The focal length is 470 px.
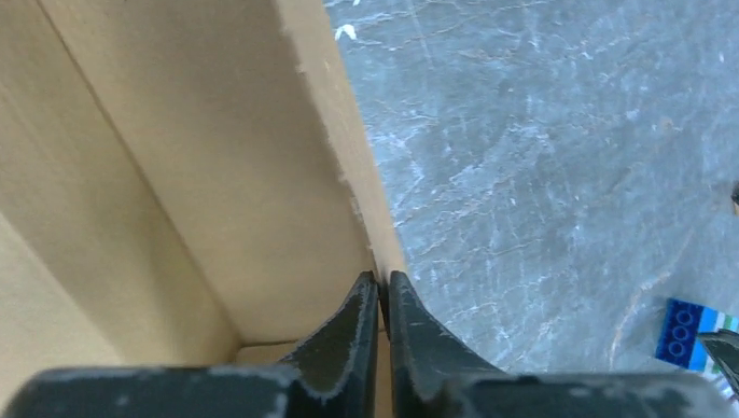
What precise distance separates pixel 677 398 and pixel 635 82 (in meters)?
0.42

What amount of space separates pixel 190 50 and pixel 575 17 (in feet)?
0.94

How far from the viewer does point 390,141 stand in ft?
0.85

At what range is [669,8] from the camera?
1.305 feet

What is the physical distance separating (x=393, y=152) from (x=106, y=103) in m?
0.14

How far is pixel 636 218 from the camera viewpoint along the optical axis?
0.41 meters

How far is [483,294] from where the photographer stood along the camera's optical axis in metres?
0.31

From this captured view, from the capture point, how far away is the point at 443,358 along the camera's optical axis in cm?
7.9

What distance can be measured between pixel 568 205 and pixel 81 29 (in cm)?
31.8

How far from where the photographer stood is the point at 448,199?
0.29 meters

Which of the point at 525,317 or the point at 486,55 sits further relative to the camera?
the point at 525,317

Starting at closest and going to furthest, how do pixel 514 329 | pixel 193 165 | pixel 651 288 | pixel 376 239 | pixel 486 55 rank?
pixel 376 239, pixel 193 165, pixel 486 55, pixel 514 329, pixel 651 288

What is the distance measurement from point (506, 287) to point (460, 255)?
0.174ft

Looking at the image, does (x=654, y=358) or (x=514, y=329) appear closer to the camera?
(x=514, y=329)

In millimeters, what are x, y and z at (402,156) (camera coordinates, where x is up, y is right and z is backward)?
(29, 19, -265)

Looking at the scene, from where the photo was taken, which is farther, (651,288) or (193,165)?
(651,288)

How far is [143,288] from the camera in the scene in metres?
0.18

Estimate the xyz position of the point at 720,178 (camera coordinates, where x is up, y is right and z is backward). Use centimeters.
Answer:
(3.4, 38.5, -49.2)

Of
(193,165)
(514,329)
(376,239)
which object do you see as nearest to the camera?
(376,239)

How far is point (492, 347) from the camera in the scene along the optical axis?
32.2 cm

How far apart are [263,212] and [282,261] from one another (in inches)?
0.89

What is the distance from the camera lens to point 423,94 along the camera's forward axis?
26.8 centimetres

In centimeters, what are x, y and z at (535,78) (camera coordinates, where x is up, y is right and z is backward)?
(8.9, 11.4, -31.7)
